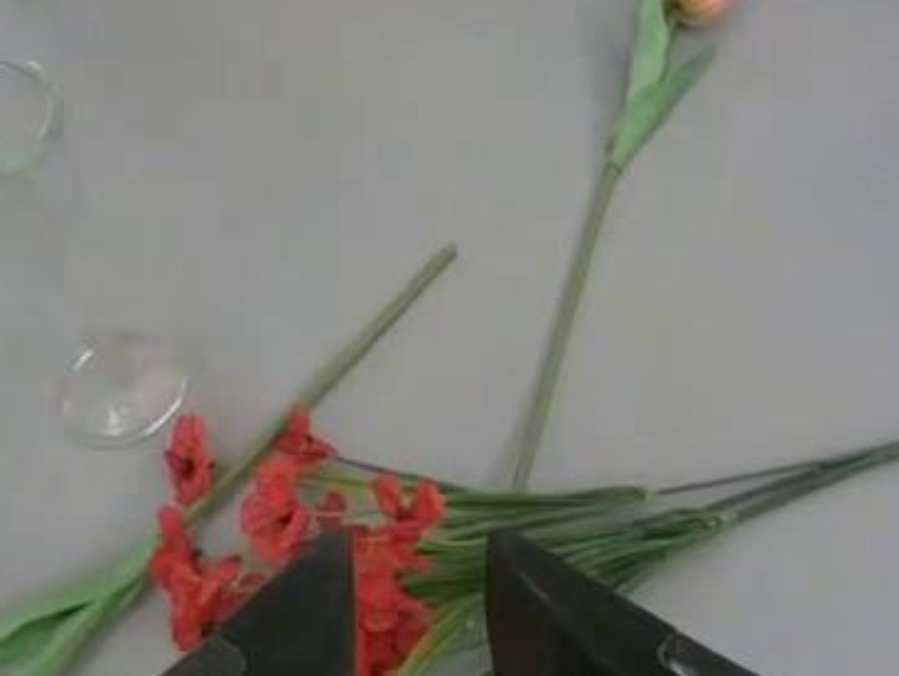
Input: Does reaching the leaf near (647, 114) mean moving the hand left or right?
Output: right
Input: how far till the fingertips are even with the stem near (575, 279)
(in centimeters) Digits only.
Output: 25.4
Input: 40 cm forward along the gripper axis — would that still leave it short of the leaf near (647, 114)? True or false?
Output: false
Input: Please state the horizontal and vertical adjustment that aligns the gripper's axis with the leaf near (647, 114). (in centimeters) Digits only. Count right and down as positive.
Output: (13.3, -6.9)
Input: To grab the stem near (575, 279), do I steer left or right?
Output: right
